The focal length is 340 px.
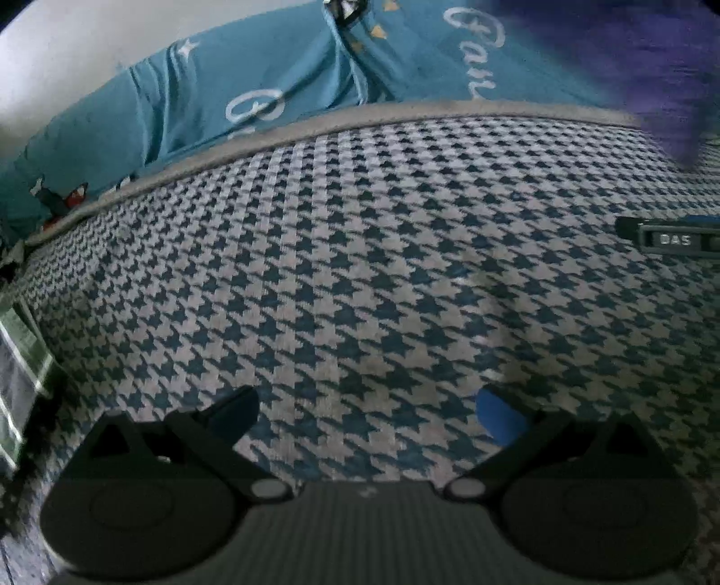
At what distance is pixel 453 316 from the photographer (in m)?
0.190

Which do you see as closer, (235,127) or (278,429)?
(278,429)

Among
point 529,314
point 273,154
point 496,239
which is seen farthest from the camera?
point 273,154

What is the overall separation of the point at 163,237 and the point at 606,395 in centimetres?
36.7

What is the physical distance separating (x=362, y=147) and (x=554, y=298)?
23.2 cm

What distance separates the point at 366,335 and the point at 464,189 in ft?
0.500

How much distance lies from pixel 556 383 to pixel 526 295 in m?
0.061

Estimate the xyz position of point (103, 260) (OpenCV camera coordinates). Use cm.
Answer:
(-27.0, -5.1, 26.1)

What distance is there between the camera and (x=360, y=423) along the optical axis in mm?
159

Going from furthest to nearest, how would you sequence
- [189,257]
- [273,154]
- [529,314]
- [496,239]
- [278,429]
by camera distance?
[273,154] → [189,257] → [496,239] → [529,314] → [278,429]

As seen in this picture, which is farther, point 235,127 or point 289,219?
point 235,127

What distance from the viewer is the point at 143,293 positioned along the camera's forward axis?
23.3 centimetres

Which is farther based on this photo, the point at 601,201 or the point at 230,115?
the point at 230,115

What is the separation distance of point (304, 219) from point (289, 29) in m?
0.266

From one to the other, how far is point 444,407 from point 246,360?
115mm

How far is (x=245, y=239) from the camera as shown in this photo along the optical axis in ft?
0.820

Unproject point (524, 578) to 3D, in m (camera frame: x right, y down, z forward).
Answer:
(0.023, 0.040, 0.034)

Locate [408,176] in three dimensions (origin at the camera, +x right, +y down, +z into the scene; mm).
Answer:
(35, -116, 271)

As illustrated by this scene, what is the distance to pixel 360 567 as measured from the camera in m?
0.040

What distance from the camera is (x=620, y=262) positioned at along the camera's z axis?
19.9 centimetres

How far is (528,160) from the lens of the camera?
273mm

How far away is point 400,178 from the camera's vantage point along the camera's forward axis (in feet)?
0.883

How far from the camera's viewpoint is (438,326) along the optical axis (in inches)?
7.36
